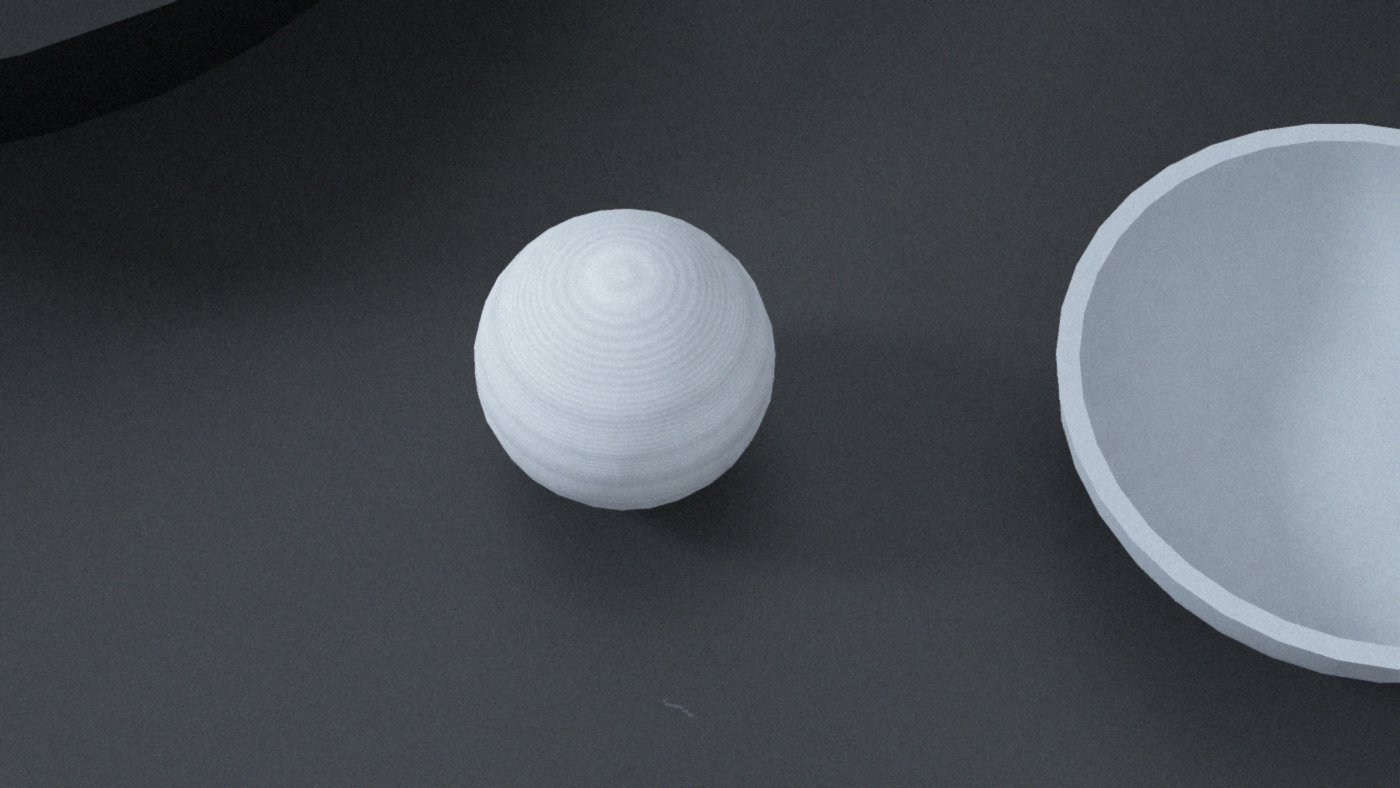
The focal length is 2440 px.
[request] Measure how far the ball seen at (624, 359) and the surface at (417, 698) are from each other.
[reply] Straight-line distance, the ball seen at (624, 359) to the surface at (417, 698): 54 mm.
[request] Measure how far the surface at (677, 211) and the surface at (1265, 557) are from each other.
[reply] Straight-line distance, the surface at (677, 211) to the surface at (1265, 557): 99 mm.
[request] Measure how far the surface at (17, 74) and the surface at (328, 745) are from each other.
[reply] Straight-line distance, the surface at (17, 74) to the surface at (328, 745): 100 mm.
